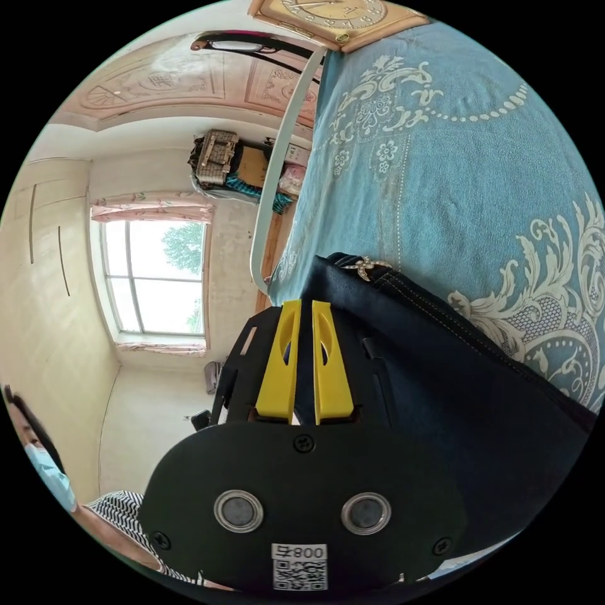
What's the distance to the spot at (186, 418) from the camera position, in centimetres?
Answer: ~268.0 cm.
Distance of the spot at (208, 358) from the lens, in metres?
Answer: ~3.427 m.
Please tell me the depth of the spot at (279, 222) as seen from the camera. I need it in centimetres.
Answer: ~236.6 cm.
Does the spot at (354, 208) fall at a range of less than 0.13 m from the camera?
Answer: Nope.
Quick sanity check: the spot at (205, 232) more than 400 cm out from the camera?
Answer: Nope.
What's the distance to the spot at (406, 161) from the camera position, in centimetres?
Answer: ~15.6 cm.
